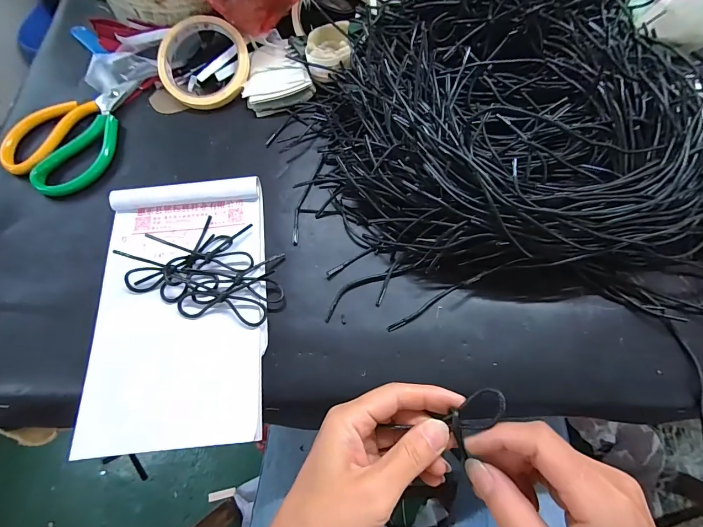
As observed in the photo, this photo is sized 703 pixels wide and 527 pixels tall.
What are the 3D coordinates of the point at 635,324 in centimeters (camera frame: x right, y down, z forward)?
(22.8, 4.9, 28.3)

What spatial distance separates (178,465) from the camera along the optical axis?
87.1cm

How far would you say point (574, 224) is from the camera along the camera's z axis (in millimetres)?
257

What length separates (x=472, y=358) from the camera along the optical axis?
0.276 metres

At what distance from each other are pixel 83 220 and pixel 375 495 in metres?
0.341

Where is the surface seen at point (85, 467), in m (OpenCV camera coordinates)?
(-0.668, 0.512, 0.884)

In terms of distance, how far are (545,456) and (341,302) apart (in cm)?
17.2

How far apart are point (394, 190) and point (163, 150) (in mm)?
247

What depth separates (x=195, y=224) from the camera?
317 mm

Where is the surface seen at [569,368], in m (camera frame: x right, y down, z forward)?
(0.172, 0.083, 0.279)

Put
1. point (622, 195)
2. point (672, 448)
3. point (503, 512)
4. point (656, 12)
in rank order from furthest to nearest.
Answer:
point (672, 448) > point (656, 12) > point (622, 195) > point (503, 512)

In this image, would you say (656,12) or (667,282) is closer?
(667,282)

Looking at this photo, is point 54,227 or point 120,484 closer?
point 54,227

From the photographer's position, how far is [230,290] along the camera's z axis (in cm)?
28.3

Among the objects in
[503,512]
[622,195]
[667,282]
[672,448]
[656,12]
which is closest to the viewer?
[503,512]

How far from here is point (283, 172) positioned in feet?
1.134

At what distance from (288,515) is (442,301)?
0.611ft

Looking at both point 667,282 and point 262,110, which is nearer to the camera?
point 667,282

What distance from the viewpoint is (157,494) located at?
860mm

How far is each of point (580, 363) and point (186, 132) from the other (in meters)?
0.423

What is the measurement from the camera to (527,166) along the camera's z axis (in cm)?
28.0

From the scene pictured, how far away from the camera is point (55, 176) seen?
0.343m

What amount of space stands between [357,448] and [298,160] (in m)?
0.263
